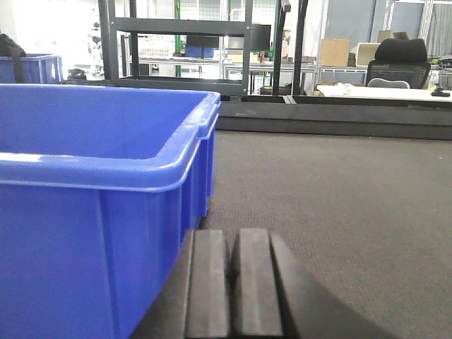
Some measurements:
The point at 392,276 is 0.0 in above the table.
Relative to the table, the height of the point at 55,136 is 4.0 in.
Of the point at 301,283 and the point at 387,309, the point at 387,309 is lower.
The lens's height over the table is 9.4 in.
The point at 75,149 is 3.3 in above the table.
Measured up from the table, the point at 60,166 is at 6.8 in.
